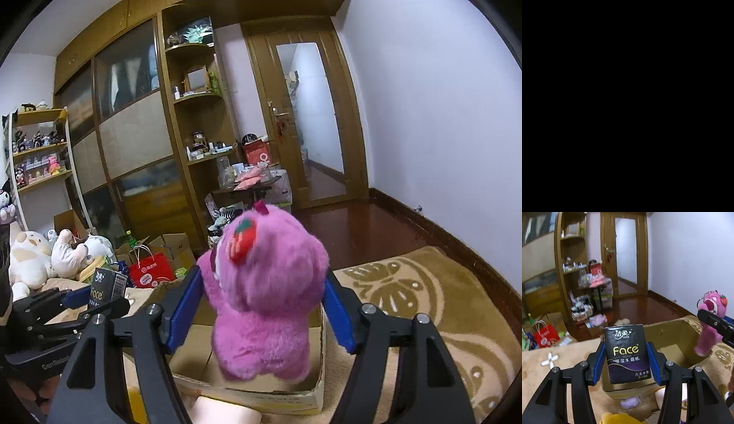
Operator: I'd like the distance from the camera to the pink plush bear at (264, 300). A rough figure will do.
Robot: I'd estimate 83 millimeters.
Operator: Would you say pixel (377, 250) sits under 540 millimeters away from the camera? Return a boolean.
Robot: False
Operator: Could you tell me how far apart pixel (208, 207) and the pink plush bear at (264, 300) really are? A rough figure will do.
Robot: Roughly 1420 millimeters.
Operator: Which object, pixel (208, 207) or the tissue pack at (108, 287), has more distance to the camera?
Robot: Pixel (208, 207) is farther.
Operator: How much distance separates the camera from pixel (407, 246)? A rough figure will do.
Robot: Somewhere near 1045 millimeters.
